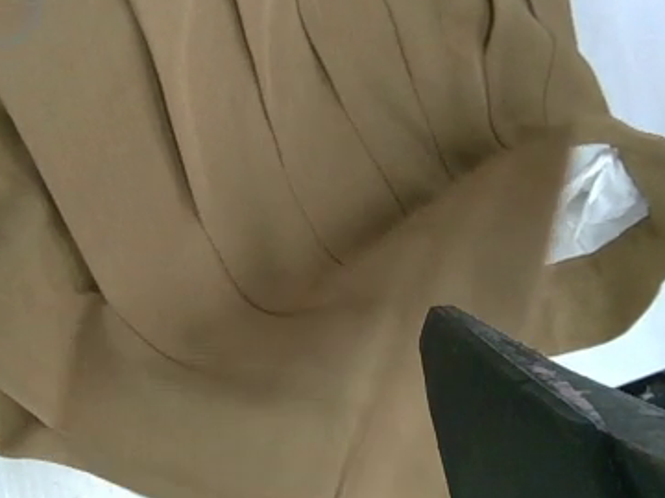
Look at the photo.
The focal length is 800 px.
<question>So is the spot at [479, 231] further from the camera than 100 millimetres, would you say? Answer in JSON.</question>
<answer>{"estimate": true}</answer>
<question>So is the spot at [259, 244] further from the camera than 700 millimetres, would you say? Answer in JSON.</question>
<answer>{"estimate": false}</answer>
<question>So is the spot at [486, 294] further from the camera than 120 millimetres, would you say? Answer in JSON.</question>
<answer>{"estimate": true}</answer>
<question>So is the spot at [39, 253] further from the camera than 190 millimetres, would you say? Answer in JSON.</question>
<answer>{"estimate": true}</answer>
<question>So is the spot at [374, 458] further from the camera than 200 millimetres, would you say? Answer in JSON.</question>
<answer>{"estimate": true}</answer>
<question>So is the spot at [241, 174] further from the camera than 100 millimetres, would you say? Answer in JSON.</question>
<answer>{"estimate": true}</answer>
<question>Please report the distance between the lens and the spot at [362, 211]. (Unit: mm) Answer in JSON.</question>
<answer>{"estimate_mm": 346}</answer>
